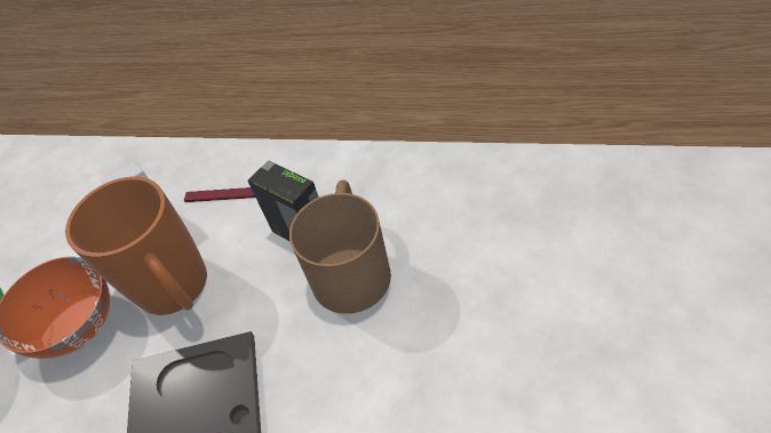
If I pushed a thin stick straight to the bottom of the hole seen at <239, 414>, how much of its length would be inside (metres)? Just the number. 0.01
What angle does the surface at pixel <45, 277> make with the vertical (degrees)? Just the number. 14
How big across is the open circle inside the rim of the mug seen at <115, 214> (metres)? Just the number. 0.08
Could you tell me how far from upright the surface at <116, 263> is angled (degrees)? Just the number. 0
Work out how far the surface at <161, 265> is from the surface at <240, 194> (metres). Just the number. 0.17
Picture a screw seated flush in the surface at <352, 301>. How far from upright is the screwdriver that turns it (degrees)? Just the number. 90
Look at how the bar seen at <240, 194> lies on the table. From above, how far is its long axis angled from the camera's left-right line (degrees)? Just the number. 2
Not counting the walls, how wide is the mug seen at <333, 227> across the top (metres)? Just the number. 0.07
